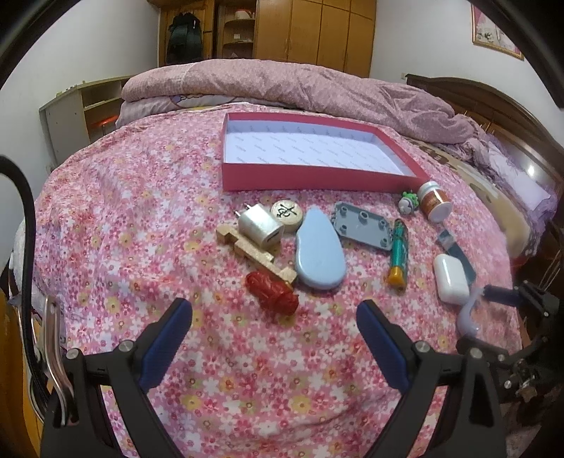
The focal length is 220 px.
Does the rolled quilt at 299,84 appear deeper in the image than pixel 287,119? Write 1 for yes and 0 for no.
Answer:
1
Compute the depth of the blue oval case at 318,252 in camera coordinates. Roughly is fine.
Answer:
around 16 centimetres
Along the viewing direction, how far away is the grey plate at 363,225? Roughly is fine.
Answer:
around 20 centimetres
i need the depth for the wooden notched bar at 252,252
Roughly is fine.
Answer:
around 16 centimetres
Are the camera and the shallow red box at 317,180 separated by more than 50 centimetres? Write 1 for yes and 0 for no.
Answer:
0
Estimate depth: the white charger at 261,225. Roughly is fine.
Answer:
around 16 centimetres
